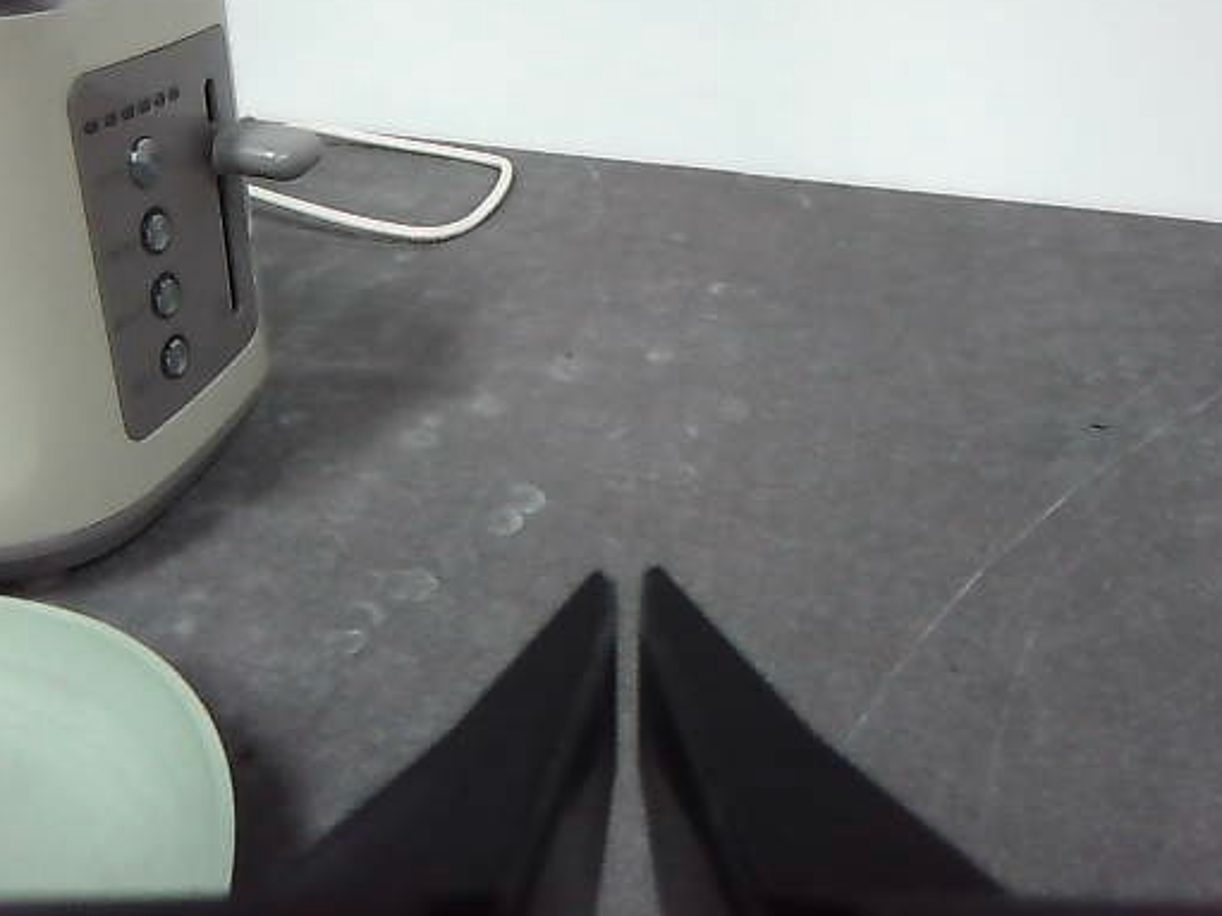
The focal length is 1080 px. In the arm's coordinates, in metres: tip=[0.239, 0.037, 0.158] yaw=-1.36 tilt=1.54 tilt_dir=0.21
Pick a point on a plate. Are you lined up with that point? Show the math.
Plate: at (3, 754)
Spot straight below the gripper: below the picture
Gap right in the picture ~ -0.154 m
Gap up in the picture ~ 0.110 m
Picture right, in the arm's axes = (cos(yaw), sin(yaw)) = (cos(-1.36), sin(-1.36)) = (0.209, -0.978)
Picture up, in the arm's axes = (-sin(yaw), cos(yaw)) = (0.978, 0.209)
Move = gap right * picture right + gap up * picture up = -0.154 * (0.209, -0.978) + 0.110 * (0.978, 0.209) = (0.075, 0.174) m
Target = tip + move = (0.239, 0.037) + (0.075, 0.174) = (0.314, 0.211) m
Length of the move = sqrt(0.075**2 + 0.174**2) = 0.189 m
Lined up (within 0.02 m)? 0.189 >= 0.02, so no
